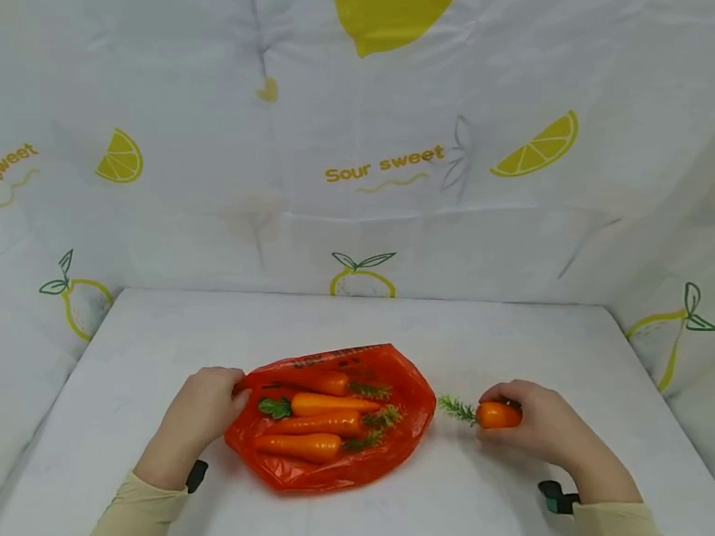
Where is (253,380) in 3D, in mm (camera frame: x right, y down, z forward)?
(-152, 183, 619)

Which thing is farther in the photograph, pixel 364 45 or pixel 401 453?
pixel 401 453

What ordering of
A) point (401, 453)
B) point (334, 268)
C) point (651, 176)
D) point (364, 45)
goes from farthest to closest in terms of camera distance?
point (334, 268) > point (651, 176) > point (401, 453) > point (364, 45)

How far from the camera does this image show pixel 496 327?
867 millimetres

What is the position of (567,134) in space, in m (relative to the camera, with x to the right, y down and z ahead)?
(0.282, -0.202, 0.629)

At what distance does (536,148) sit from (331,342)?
0.485 m

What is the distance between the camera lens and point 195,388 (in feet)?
1.736

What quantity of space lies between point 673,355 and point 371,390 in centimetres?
46.7

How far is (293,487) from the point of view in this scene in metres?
0.590

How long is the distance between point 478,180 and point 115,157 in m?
0.552

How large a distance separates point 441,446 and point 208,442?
348 mm

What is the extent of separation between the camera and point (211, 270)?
0.838 metres

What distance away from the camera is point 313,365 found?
644mm

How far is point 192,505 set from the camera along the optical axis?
0.584 m

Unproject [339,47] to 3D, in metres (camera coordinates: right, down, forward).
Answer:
(-0.022, -0.284, 0.495)

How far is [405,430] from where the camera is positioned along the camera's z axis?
622 millimetres

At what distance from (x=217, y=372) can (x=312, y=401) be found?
0.183m

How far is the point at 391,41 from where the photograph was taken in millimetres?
492

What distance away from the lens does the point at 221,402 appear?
0.531 meters

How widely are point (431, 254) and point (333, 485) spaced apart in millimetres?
442

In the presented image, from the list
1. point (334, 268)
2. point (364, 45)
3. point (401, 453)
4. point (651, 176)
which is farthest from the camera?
point (334, 268)

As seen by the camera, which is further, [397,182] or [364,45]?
[397,182]

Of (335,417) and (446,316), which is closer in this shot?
(335,417)
